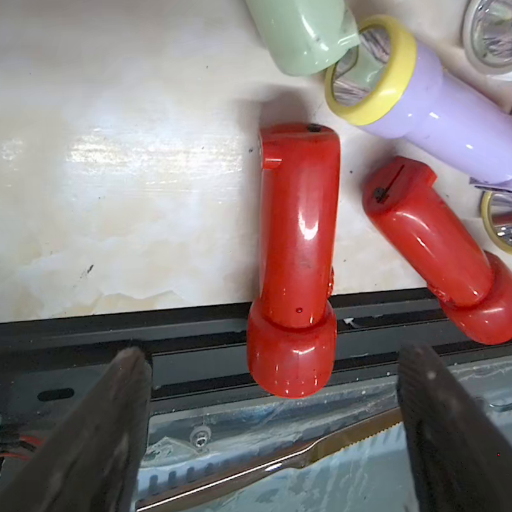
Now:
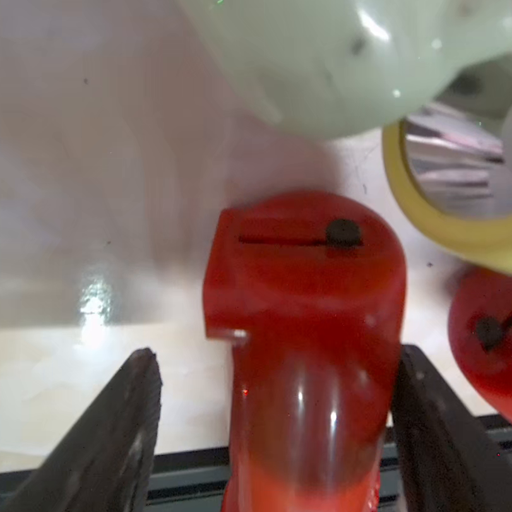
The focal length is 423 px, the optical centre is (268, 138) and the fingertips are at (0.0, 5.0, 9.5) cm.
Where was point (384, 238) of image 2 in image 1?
[330, 130]
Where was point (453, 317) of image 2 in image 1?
[364, 193]
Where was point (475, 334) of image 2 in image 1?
[374, 196]
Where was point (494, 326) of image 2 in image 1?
[381, 191]
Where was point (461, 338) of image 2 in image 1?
[368, 201]
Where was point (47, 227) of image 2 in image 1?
[179, 137]
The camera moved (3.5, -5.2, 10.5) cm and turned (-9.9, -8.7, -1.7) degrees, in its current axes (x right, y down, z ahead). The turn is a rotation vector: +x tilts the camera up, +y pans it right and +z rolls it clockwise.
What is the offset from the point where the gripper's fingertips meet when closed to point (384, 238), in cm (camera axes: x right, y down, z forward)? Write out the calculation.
Match in image 1: (330, 130)
Lens distortion: small
Without the rotation = (330, 130) rotated by (9.9, 8.7, 1.7) degrees = (401, 57)
Parallax in y = 57 − 238 = -181 px
Pixels from centre = 57 − 138 = -81 px
Depth = (focal length × move down − pixels from centre × move ahead) / parallax = (423 × (-5.2) − (-81) × 10.5) / (-181) = (-2199.6 − (-850.5)) / (-181) = -1349.1 / (-181) = 7.5 cm
Right of the camera ≈ 2.0 cm
Down from the camera ≈ 1.6 cm
Offset = (right, down, depth) − fingertips = (2.0, 1.6, 7.5) − (0.0, 5.0, 9.5) = (2.0, -3.4, -2.0) cm
Between the fingers? no
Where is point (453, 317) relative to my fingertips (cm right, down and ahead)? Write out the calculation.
Match in image 1: (364, 193)
Lens distortion: small
Without the rotation = (364, 193) rotated by (9.9, 8.7, 1.7) degrees = (433, 124)
Parallax in y = 124 − 317 = -193 px
Pixels from centre = 124 − 138 = -14 px
Depth = (focal length × move down − pixels from centre × move ahead) / parallax = (423 × (-5.2) − (-14) × 10.5) / (-193) = (-2199.6 − (-147)) / (-193) = -2052.6 / (-193) = 10.6 cm
Right of the camera ≈ 4.6 cm
Down from the camera ≈ 4.2 cm
Offset = (right, down, depth) − fingertips = (4.6, 4.2, 10.6) − (0.0, 5.0, 9.5) = (4.6, -0.8, 1.1) cm
Between the fingers? maybe
